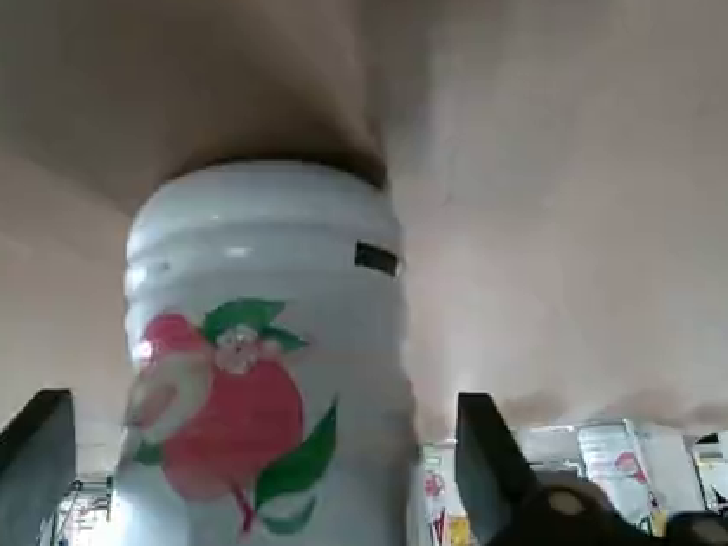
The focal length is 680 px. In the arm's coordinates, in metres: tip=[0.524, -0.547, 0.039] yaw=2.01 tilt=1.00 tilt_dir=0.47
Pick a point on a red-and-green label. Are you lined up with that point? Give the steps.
Red-and-green label: at (241, 409)
Where the gripper would land, going straight down: (263, 223)
Error right in the picture: about -0.002 m
Error up in the picture: about 0.040 m (measured parallel to the ground, though from here the point appears below the landing spot)
Picture right, in the arm's axes = (cos(yaw), sin(yaw)) = (cos(2.01), sin(2.01)) = (-0.425, 0.905)
Picture up, in the arm's axes = (-sin(yaw), cos(yaw)) = (-0.905, -0.425)
Move = error right * picture right + error up * picture up = -0.002 * (-0.425, 0.905) + 0.040 * (-0.905, -0.425) = (-0.035, -0.019) m
Target = tip + move = (0.524, -0.547) + (-0.035, -0.019) = (0.489, -0.566) m
Length of the move = sqrt((-0.035)^2 + (-0.019)^2) = 0.040 m
Lined up (within 0.02 m)? 0.040 >= 0.02, so no
